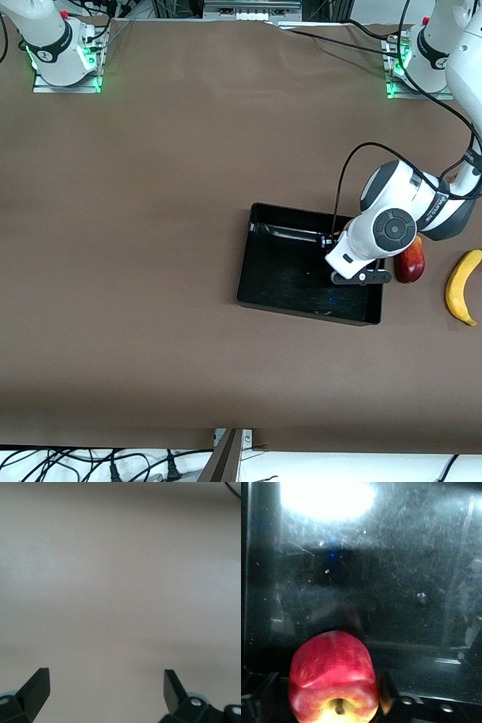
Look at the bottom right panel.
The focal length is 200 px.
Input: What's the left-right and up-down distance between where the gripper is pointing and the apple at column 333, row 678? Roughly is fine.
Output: Right 0 centimeters, then up 2 centimeters.
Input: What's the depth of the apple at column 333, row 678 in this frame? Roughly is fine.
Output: 12 centimeters.
